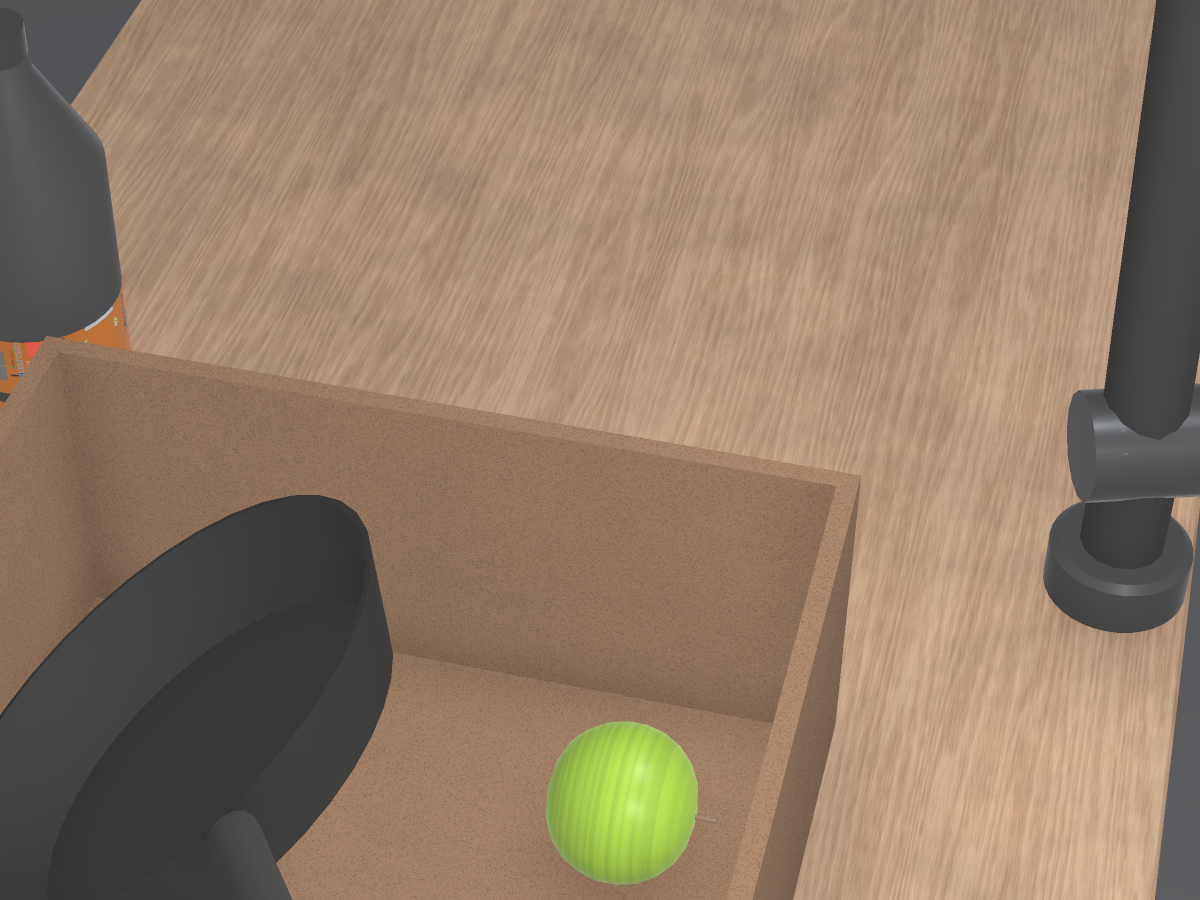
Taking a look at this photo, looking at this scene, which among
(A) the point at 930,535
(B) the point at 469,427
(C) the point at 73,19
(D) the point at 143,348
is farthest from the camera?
(C) the point at 73,19

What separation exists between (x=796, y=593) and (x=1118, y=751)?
192 mm

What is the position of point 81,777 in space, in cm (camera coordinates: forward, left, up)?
(123.9, 23.6, -14.9)

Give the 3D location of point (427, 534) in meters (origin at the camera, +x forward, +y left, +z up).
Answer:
(1.334, 0.084, -0.041)

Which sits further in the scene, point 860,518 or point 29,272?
point 860,518

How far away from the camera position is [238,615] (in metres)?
1.251

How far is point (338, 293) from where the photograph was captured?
161.8 cm

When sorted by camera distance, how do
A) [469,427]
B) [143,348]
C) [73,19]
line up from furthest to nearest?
[73,19]
[143,348]
[469,427]

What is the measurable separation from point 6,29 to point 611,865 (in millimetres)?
477

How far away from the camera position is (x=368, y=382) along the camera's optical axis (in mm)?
1558

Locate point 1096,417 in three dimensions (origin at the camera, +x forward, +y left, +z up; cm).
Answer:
(134.7, -24.5, 1.6)

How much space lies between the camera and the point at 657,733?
1.267 m

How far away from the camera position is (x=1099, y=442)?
4.405 feet

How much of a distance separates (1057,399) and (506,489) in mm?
400

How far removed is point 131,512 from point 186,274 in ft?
0.949

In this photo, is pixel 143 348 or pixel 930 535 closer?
pixel 930 535

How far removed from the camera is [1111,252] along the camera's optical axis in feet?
5.433

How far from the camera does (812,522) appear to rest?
126.6cm

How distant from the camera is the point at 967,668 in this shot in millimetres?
1397

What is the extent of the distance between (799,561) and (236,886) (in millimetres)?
394

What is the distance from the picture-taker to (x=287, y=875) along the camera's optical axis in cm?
128.8

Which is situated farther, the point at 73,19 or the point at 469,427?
the point at 73,19

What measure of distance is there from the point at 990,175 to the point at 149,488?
24.36 inches
